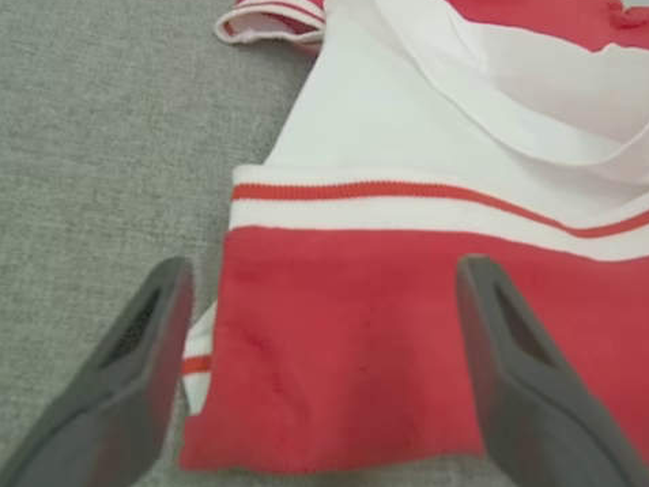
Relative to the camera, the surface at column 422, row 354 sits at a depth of 0.130 metres.
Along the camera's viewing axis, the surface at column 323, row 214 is 0.135 metres out.
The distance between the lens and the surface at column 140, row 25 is 0.194 metres.
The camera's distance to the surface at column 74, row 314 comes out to 0.127 metres.
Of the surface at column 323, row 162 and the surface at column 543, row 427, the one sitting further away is the surface at column 323, row 162.
